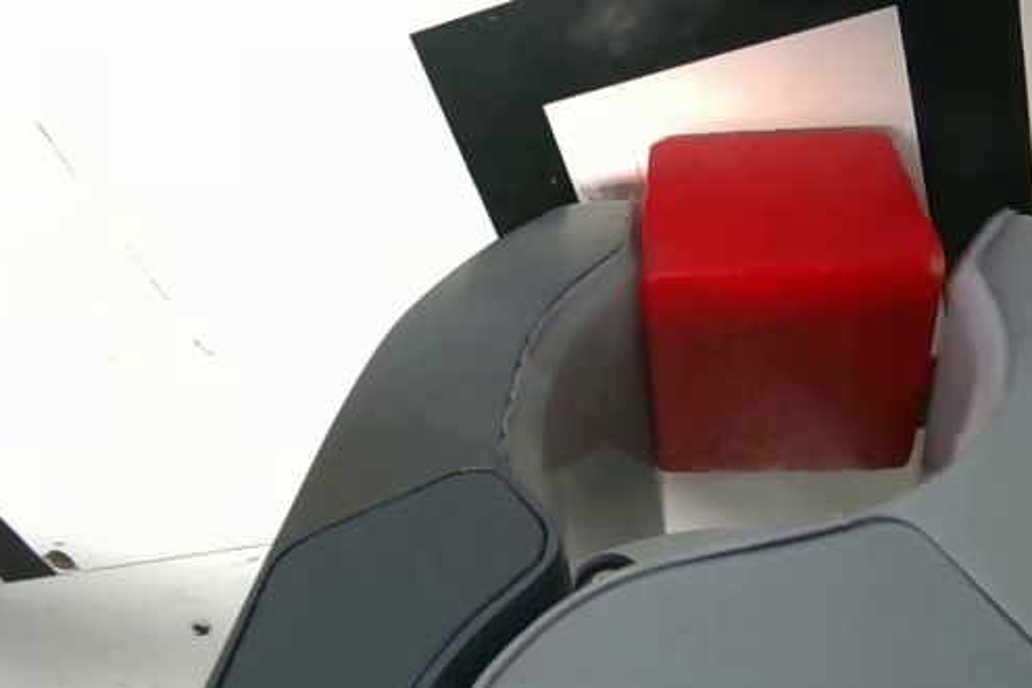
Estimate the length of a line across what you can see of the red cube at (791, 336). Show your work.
Physical size ~ 5.6 cm
Edge pixels: (791, 130), (791, 470)
Size in the image = 470 - 130 = 340 px
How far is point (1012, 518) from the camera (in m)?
0.064
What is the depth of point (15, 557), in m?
0.229
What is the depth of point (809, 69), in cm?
13.6
